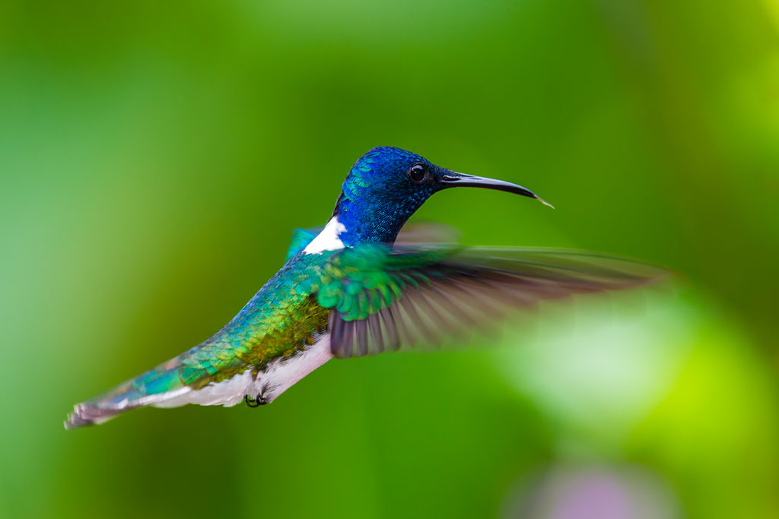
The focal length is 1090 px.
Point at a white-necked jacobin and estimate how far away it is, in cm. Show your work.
Position in the image: (364, 295)
Edges: (69, 417), (658, 267)
Size in pixels = sqrt((658 - 69)**2 + (417 - 267)**2) = 608 px
Actual size ~ 12.6 cm
Distance = focal length * actual size / size in pixels = 1090 * 12.6 / 608 = 22.6 cm
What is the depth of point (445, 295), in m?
0.224
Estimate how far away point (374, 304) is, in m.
0.230
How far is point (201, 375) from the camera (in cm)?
21.9
